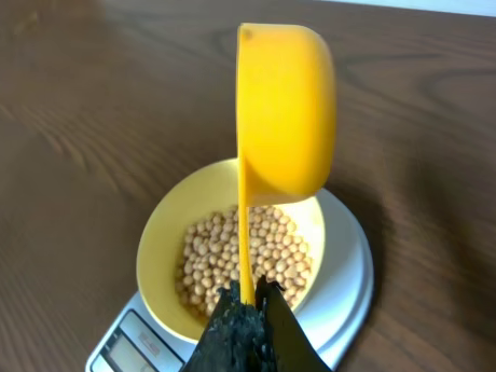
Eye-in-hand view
hand lateral shift for the pale yellow bowl located at <204, 194>: left 27 mm
hand lateral shift for the white scale located at <139, 356>: left 74 mm
hand lateral shift for the yellow scoop located at <285, 74>: right 13 mm
gripper-frame vertical shift to the white scale located at <139, 356>: down 143 mm
hand-cam up/down offset from the tool axis to the yellow scoop located at <285, 74>: up 60 mm
